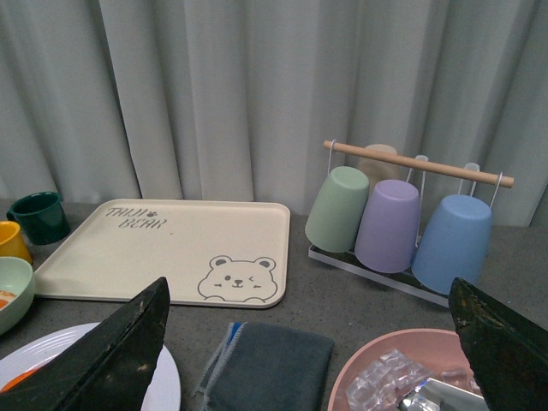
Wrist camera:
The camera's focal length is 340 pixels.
Gripper-frame vertical error to the plate @ (163, 396)? 26.8cm down
Estimate how much forward motion is left before the fingertips draw level with the plate @ (163, 396). 12.7cm
Whether the plate @ (163, 396) is to the gripper's right. True or false? false
